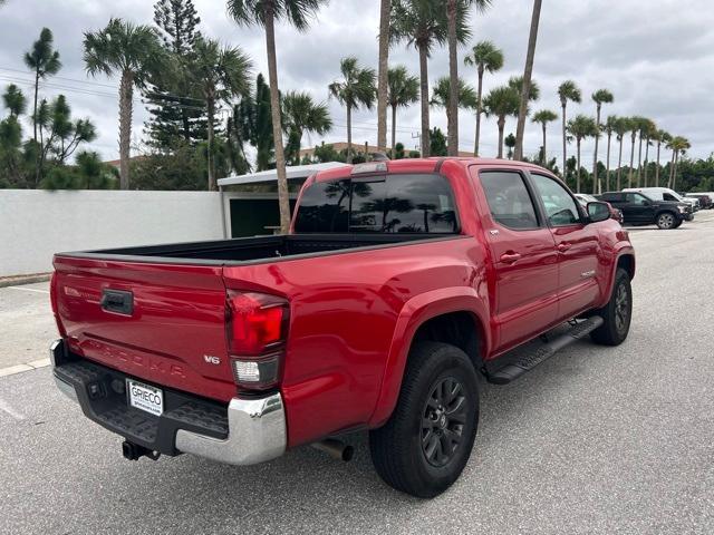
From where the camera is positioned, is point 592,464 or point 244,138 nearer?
point 592,464

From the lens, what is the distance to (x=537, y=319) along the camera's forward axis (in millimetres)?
3865

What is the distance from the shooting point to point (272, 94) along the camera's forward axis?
15.3 metres

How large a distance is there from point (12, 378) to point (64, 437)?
5.93ft

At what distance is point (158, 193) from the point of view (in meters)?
15.6

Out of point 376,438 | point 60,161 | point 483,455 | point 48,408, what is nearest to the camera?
point 376,438

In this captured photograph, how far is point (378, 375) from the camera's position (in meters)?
2.42

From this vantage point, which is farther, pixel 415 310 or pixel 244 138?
pixel 244 138

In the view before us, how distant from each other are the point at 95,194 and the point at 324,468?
519 inches

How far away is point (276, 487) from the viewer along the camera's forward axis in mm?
2938

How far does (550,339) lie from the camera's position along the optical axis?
4.48m

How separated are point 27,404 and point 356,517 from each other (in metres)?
3.15

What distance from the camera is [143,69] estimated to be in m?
19.9

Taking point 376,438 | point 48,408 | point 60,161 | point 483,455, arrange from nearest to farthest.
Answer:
point 376,438 → point 483,455 → point 48,408 → point 60,161

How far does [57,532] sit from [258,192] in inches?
694

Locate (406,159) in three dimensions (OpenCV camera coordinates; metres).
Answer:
(0.35, -0.77, 3.80)

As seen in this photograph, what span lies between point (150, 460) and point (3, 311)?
6.79m

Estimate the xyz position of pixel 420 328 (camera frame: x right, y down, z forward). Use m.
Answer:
(0.34, 0.33, 2.87)

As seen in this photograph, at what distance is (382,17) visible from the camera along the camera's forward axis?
1434cm

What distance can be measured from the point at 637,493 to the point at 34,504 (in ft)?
10.4

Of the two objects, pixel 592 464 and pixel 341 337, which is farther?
pixel 592 464

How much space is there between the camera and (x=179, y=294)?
2.21 metres

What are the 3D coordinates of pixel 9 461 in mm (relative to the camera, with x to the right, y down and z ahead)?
(-2176, 1219, 3332)
